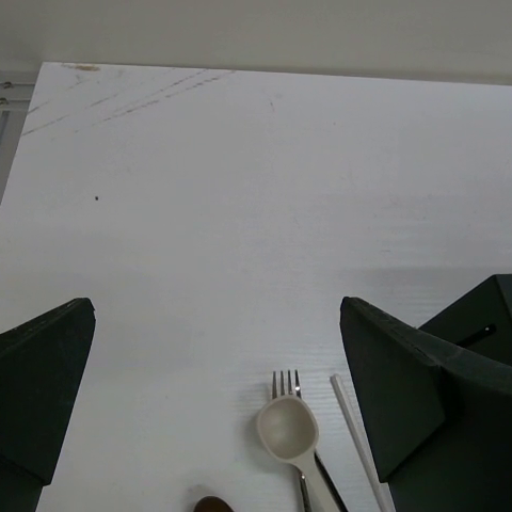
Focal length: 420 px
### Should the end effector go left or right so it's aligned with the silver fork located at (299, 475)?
It's right for the silver fork located at (299, 475).

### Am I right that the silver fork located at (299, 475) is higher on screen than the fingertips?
No.

